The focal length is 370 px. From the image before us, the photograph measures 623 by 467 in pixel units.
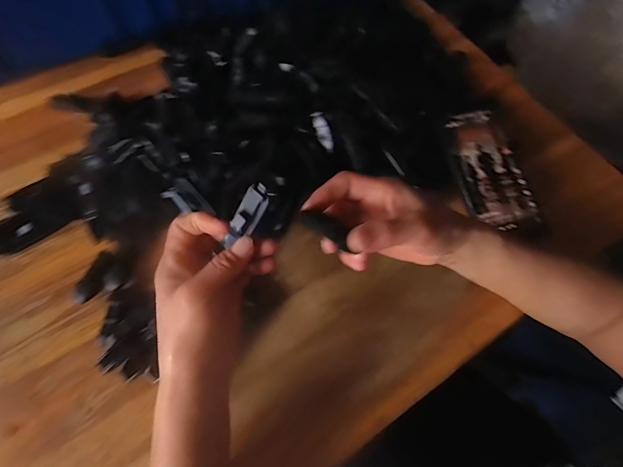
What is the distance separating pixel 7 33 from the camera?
1.430ft

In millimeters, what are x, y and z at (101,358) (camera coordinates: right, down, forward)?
(-187, 111, 327)

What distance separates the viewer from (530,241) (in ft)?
1.298

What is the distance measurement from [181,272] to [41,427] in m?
0.197

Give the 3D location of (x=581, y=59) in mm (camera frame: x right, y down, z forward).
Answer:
(598, -386, 813)

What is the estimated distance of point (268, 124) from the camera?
15.26 inches

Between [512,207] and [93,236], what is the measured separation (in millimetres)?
445

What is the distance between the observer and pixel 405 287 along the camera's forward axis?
37.1cm

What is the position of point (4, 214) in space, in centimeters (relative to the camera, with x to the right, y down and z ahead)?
(-32.0, -2.0, 38.2)

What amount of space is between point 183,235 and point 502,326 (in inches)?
11.96

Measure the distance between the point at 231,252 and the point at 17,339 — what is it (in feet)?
0.773

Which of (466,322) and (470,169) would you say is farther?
(470,169)

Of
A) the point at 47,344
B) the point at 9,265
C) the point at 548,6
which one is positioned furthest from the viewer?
the point at 548,6

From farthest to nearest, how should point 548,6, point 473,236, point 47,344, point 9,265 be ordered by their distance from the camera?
1. point 548,6
2. point 9,265
3. point 47,344
4. point 473,236

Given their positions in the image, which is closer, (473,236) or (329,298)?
(473,236)

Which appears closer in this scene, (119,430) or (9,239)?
(119,430)

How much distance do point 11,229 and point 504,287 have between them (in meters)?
0.476

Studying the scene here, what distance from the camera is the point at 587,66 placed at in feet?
2.682

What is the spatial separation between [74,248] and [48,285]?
0.042 metres

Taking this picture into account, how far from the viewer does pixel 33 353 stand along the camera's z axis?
328 mm

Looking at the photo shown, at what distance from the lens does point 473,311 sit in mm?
363

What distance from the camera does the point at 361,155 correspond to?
1.326 ft

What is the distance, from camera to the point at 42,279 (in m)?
0.361
